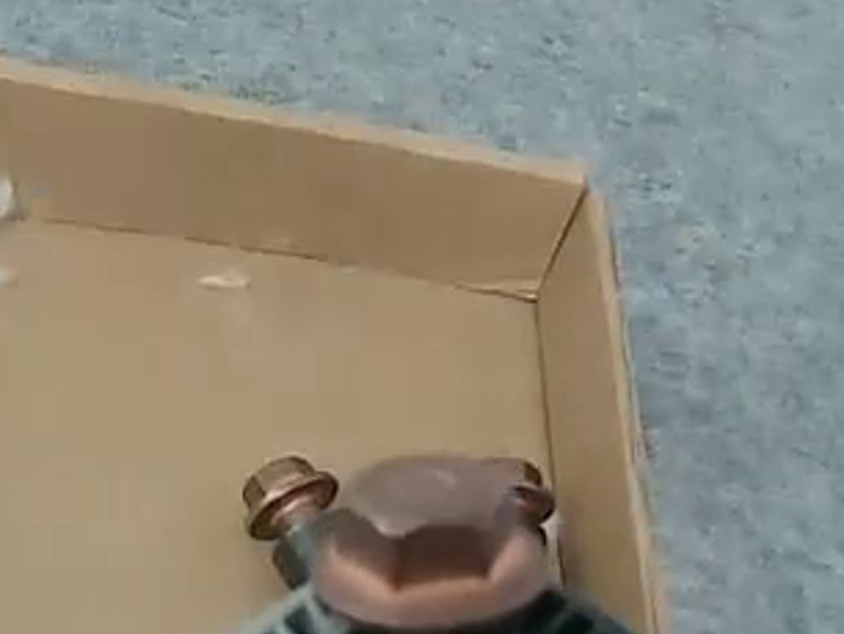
the copper hex-head bolt at [290, 489] span across: 0.7 inches
